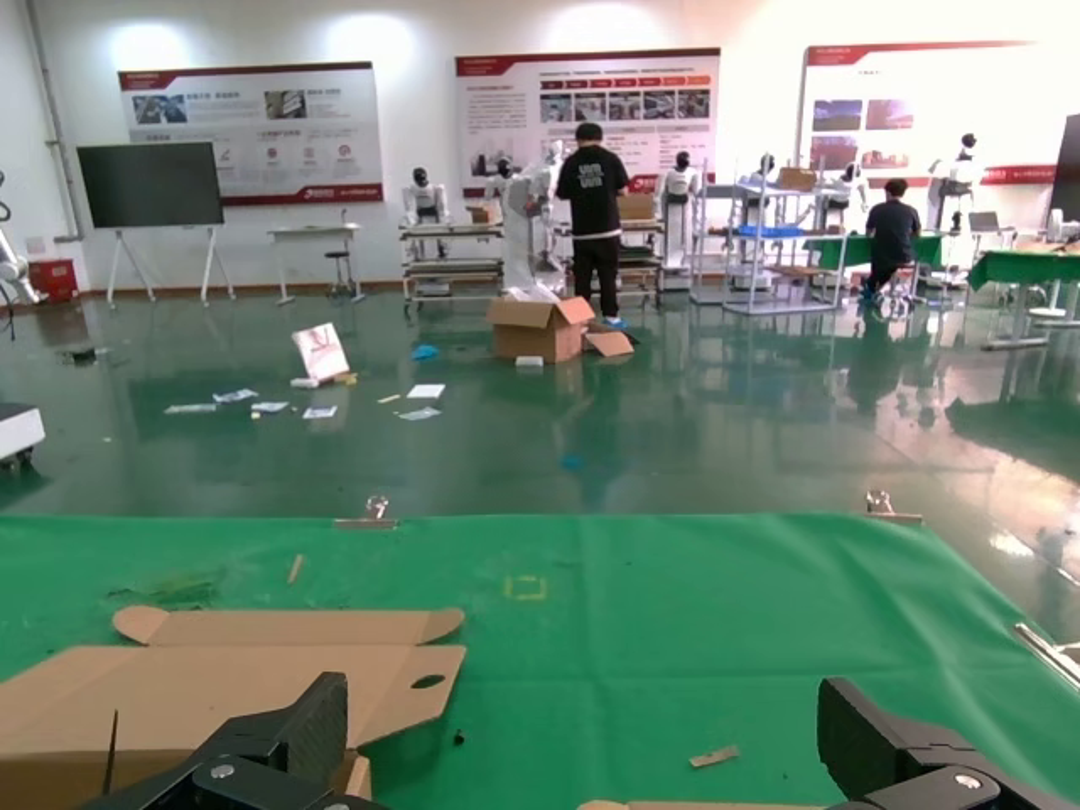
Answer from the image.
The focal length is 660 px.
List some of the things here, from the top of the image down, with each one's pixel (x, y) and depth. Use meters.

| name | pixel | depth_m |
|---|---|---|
| wall poster board | [652, 107] | 7.116 |
| wall poster board | [895, 110] | 6.707 |
| wall poster board | [306, 134] | 6.881 |
| black display screen | [159, 184] | 6.741 |
| white humanoid robot | [950, 191] | 6.514 |
| white humanoid robot | [677, 194] | 6.936 |
| white humanoid robot | [426, 203] | 7.239 |
| white humanoid robot | [836, 208] | 6.545 |
| white humanoid robot | [529, 232] | 5.889 |
| red box | [56, 279] | 6.648 |
| open cardboard box | [550, 331] | 4.339 |
| small cardboard scrap | [323, 355] | 4.038 |
| open cardboard box | [194, 672] | 0.500 |
| small cardboard scrap | [728, 753] | 0.437 |

